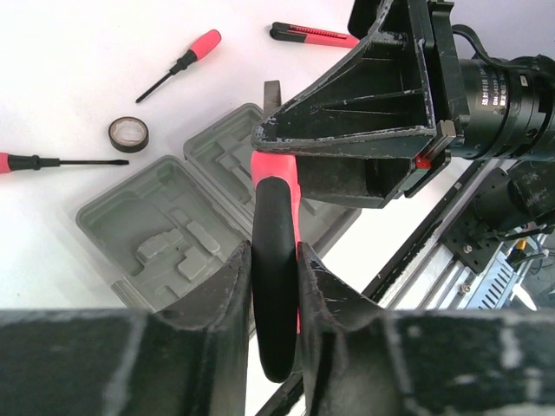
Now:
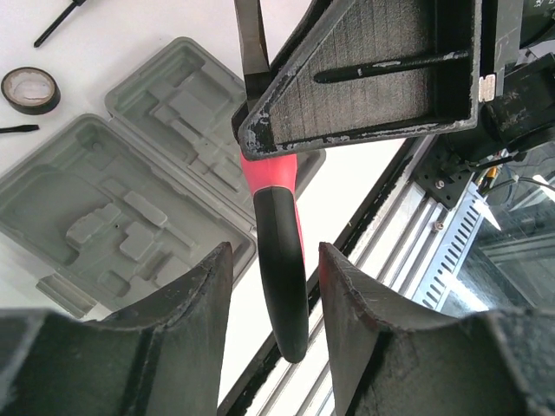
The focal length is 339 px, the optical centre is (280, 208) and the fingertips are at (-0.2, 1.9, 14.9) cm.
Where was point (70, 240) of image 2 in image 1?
[140, 255]
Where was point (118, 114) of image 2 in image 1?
[192, 158]
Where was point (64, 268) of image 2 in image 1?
[131, 277]
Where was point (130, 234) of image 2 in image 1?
[188, 256]
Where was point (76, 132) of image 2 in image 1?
[157, 168]
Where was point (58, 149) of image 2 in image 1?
[142, 180]
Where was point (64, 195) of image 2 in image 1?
[140, 218]
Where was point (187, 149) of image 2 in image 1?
[243, 192]
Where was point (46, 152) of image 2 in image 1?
[132, 182]
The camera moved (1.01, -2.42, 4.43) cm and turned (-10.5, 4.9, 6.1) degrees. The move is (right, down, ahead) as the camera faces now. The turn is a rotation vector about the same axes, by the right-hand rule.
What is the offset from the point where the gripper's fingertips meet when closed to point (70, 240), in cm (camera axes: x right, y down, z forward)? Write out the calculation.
Same point in image 1: (140, 255)
Lens distortion: small
Without the rotation = (140, 255) rotated by (10.5, -4.9, -6.1) degrees = (110, 210)
Parallax in x = 110 - 70 = 40 px
Pixels from centre = 110 - 280 = -170 px
Depth = (focal length × move right - pixels from centre × move ahead) / parallax = (339 × 1.01 - (-170) × 4.43) / 40 = (342.39 - (-753.1)) / 40 = 1095.49 / 40 = 27.4 cm
Right of the camera ≈ -17.1 cm
Down from the camera ≈ 2.6 cm
Offset = (right, down, depth) - fingertips = (-17.1, 2.6, 27.4) - (-0.2, 1.9, 14.9) = (-16.9, 0.7, 12.5) cm
Between the fingers? no
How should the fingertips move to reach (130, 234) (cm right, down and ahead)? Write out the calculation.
Same point in image 1: (188, 256)
Lens distortion: small
Without the rotation = (188, 256) rotated by (10.5, -4.9, -6.1) degrees = (160, 205)
Parallax in x = 160 - 130 = 30 px
Pixels from centre = 160 - 280 = -120 px
Depth = (focal length × move right - pixels from centre × move ahead) / parallax = (339 × 1.01 - (-120) × 4.43) / 30 = (342.39 - (-531.6)) / 30 = 873.99 / 30 = 29.1 cm
Right of the camera = (x - centre x) × depth / focal length = (130 - 280) × 29.1 / 339 = -12.9 cm
Down from the camera = (y - centre y) × depth / focal length = (234 - 208) × 29.1 / 339 = 2.2 cm
Offset = (right, down, depth) - fingertips = (-12.9, 2.2, 29.1) - (-0.2, 1.9, 14.9) = (-12.7, 0.3, 14.2) cm
Between the fingers? no
